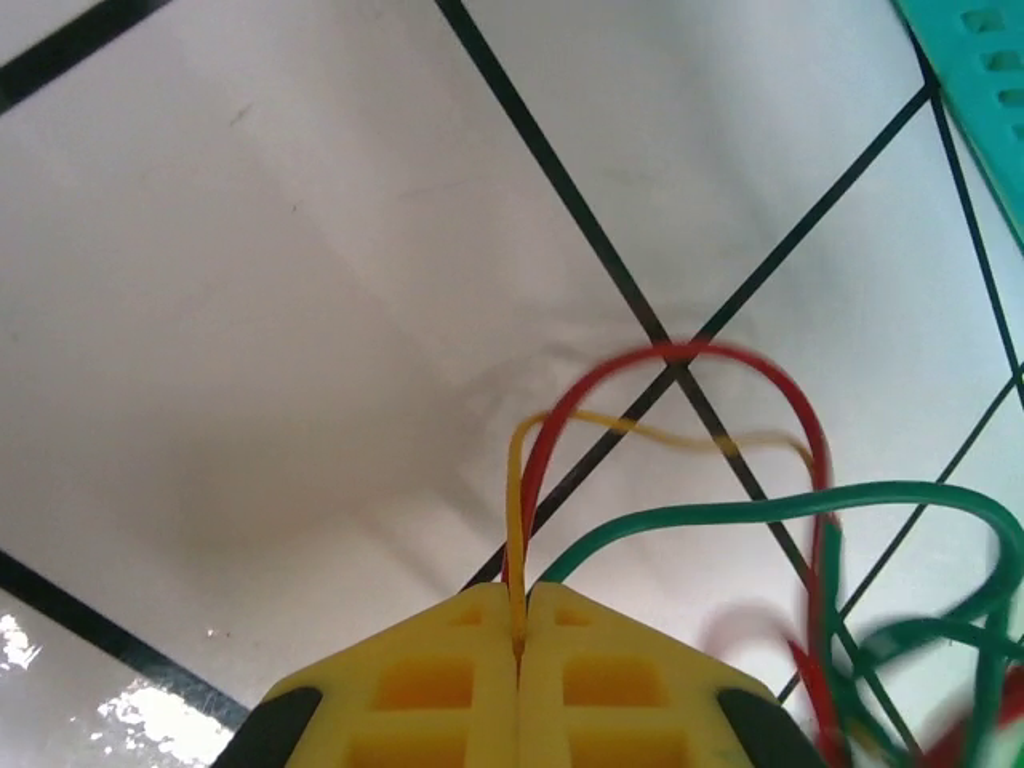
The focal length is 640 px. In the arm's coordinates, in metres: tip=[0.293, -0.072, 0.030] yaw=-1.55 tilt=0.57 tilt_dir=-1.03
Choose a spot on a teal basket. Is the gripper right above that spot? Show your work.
Teal basket: pixel (972, 40)
Spot straight below the gripper: (453, 556)
Error right in the picture ≈ 0.111 m
Error up in the picture ≈ 0.099 m
Picture right, in the arm's axes = (cos(yaw), sin(yaw)) = (cos(-1.55), sin(-1.55)) = (0.021, -1.000)
Picture up, in the arm's axes = (-sin(yaw), cos(yaw)) = (1.000, 0.021)
Move = error right · picture right + error up · picture up = 0.111 · (0.021, -1.000) + 0.099 · (1.000, 0.021) = (0.101, -0.109) m
Goal = tip + move = (0.293, -0.072) + (0.101, -0.109) = (0.394, -0.181) m
Distance to move = √(0.101² + (-0.109)²) = 0.149 m
Lined up (within 0.02 m)? 0.149 ≥ 0.02, so no
